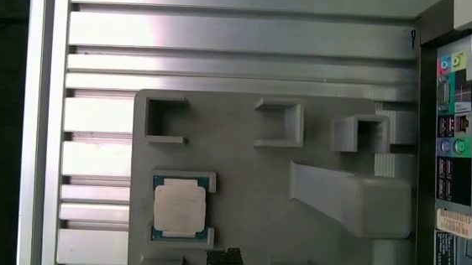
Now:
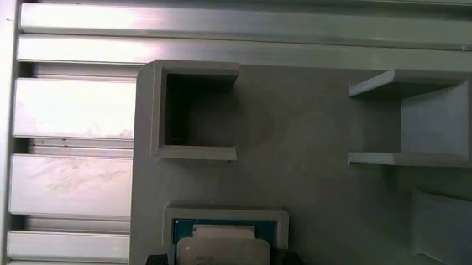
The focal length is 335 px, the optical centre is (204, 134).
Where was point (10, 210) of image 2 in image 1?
[62, 173]
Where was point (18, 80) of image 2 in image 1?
[66, 98]
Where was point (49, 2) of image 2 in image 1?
[84, 54]
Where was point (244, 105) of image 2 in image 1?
[194, 113]
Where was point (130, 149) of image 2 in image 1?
[130, 138]
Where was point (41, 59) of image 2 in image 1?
[79, 87]
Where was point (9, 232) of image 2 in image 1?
[61, 186]
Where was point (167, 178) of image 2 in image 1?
[151, 154]
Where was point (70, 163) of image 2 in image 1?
[96, 146]
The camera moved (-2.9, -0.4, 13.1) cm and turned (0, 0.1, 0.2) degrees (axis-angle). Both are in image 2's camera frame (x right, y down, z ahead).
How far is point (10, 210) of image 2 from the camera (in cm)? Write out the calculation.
In image 1: (62, 173)
Lens distortion: small
Corrected for the turn = (62, 173) rotated by (0, -0.1, -0.2) degrees = (61, 174)
Disparity in x = 61 − 10 = 51 px
Pixels from centre = 61 − 204 = -143 px
Depth = (focal length × move right − pixels from centre × move ahead) ÷ disparity = (335 × (-2.9) − (-143) × 13.1) ÷ 51 = (-971.5 − (-1873.3)) ÷ 51 = 901.8 ÷ 51 = 17.7 cm
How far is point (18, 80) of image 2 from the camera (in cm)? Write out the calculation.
In image 1: (66, 98)
Lens distortion: small
Corrected for the turn = (66, 98) rotated by (0, -0.1, -0.2) degrees = (65, 98)
Disparity in x = 65 − 18 = 47 px
Pixels from centre = 65 − 204 = -139 px
Depth = (focal length × move right − pixels from centre × move ahead) ÷ disparity = (335 × (-2.9) − (-139) × 13.1) ÷ 47 = (-971.5 − (-1820.9)) ÷ 47 = 849.4 ÷ 47 = 18.1 cm
